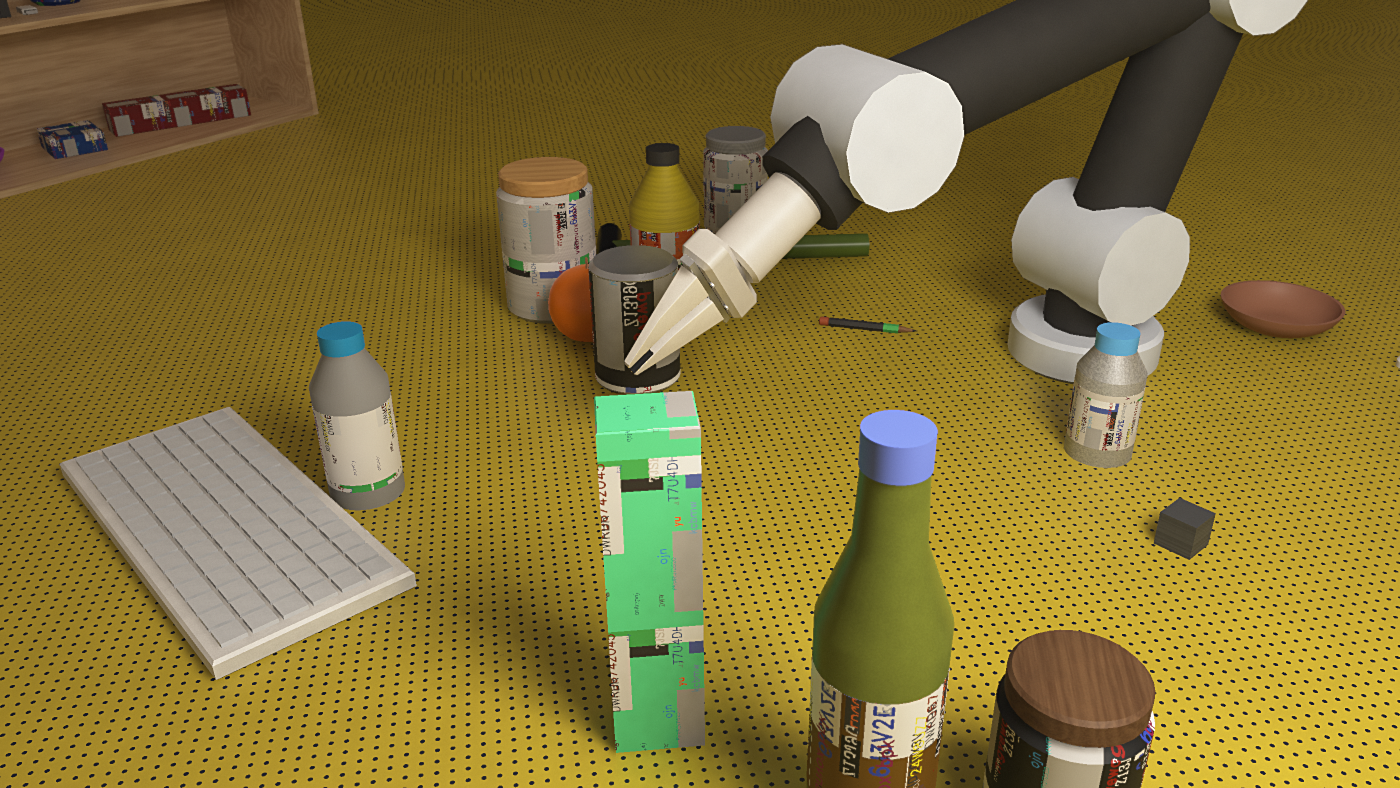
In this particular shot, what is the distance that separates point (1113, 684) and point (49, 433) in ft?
2.71

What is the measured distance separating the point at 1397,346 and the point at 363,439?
2.948 feet

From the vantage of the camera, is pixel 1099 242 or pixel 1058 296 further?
pixel 1058 296

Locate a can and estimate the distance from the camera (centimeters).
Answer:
(625, 314), 92.6 centimeters

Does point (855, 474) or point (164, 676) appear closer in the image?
point (164, 676)

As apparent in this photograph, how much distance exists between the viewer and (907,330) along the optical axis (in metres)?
1.06

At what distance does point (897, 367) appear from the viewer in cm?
100.7

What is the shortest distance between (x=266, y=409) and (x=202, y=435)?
0.253ft

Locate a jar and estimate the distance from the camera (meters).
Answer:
[543, 229], 1.046 meters

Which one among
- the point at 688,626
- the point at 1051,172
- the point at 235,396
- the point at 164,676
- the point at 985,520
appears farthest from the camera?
the point at 1051,172

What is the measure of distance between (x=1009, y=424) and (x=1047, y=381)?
0.09 meters

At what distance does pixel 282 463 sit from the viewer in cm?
84.9

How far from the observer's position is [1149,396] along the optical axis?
954mm

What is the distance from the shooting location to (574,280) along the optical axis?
40.31 inches

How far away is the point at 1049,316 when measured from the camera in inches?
39.24

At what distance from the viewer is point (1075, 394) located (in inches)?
33.54

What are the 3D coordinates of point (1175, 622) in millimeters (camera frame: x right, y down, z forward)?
(291, 140, 698)

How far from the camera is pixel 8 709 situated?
645 mm

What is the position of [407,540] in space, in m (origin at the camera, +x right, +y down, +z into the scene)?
(-0.201, 0.101, 0.784)
